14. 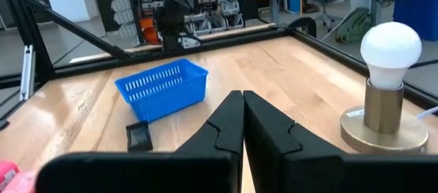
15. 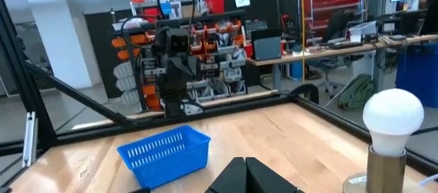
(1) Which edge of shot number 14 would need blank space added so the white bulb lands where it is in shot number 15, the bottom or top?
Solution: top
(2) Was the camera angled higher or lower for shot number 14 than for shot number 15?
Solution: lower
